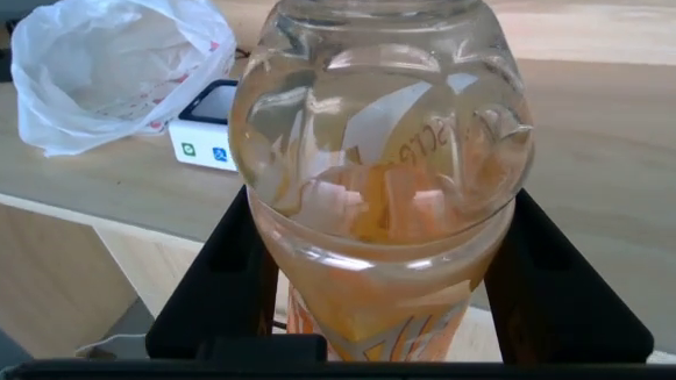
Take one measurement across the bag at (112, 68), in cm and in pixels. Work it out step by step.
Physical span ~ 32.7 cm
Opposite edges: (14, 82), (234, 52)
Span in pixels = sqrt((234 - 14)**2 + (82 - 52)**2) = 222 px
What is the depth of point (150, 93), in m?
0.664
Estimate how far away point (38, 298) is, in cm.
120.4
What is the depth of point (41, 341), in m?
1.233
